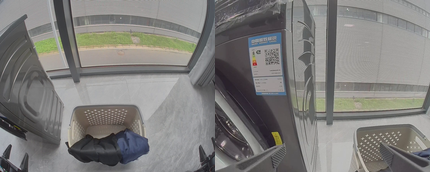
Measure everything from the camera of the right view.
The range from the camera to pixel (288, 11) is 146 mm.
As for the yellow sticker @ (276, 137) and the blue-and-white label @ (267, 62), the farther away is the yellow sticker.
Comparing pixel (264, 82) and pixel (383, 73), the smaller distance from the camera belongs to pixel (264, 82).
Pixel (376, 154) appears at a camera distance of 490 mm.
The scene depth at pixel (411, 76) is 952 mm.
A straight line from the yellow sticker @ (276, 137) to the blue-and-white label @ (267, 62) would be 177 mm long.
Relative to the camera, pixel (362, 88) sits at a depth of 1012 mm.
The camera is separated from pixel (294, 88) by 198 mm.
